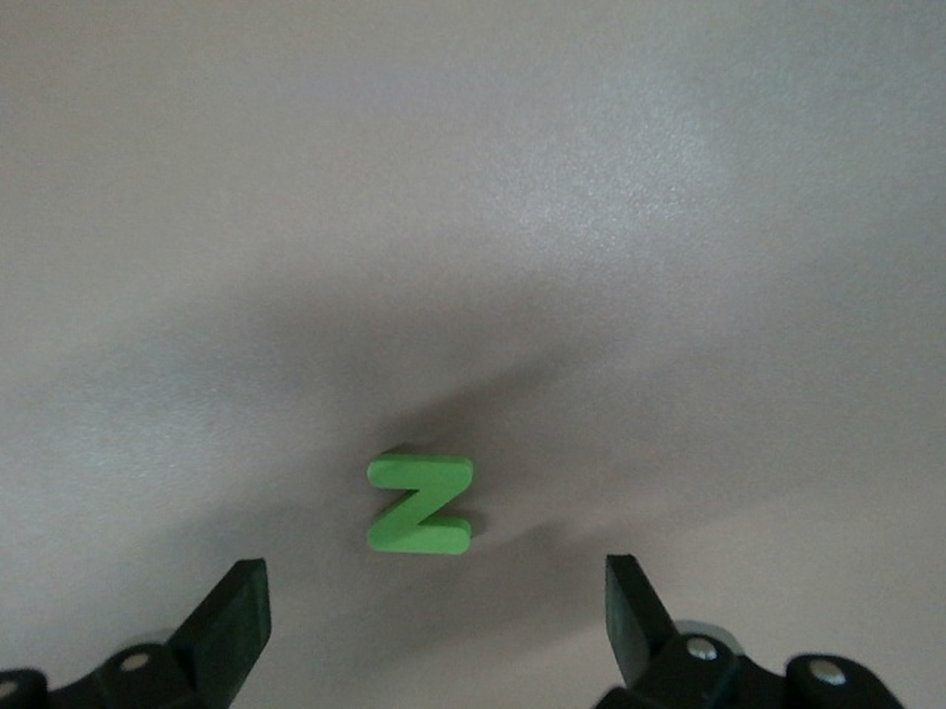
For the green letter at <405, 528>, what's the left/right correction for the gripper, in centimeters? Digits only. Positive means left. 1.1
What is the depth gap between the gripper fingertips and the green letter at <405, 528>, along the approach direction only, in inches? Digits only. 0.6
